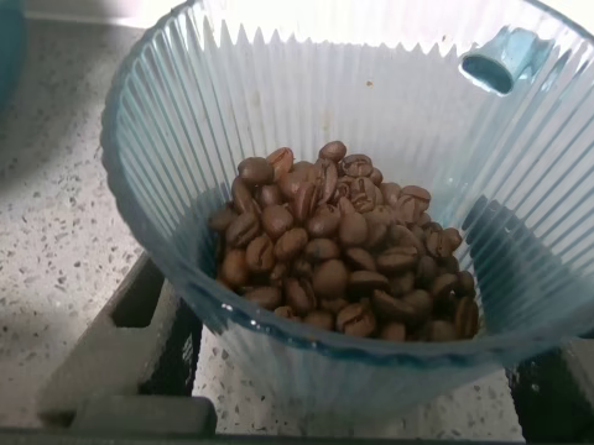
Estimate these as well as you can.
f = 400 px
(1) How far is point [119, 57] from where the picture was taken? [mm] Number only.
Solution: 248
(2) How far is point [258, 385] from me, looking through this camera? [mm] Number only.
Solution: 138
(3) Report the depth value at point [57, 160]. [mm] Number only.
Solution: 201
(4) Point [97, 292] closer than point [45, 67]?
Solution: yes
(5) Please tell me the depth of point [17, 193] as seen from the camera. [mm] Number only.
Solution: 189
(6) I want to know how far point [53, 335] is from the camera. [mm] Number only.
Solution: 150
